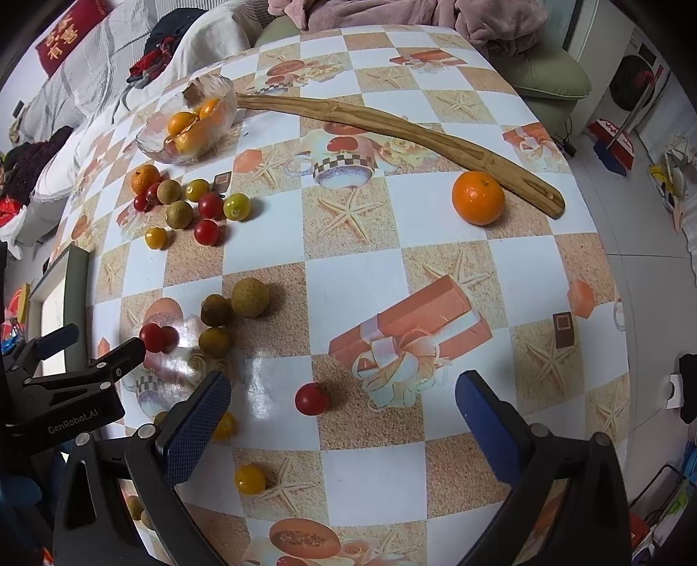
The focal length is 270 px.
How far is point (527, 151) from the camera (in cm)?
18.1
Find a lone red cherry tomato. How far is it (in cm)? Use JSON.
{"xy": [312, 399], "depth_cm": 14.3}
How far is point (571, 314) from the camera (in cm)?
14.6
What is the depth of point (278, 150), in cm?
21.4
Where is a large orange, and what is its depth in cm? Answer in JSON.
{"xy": [478, 197], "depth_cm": 14.9}
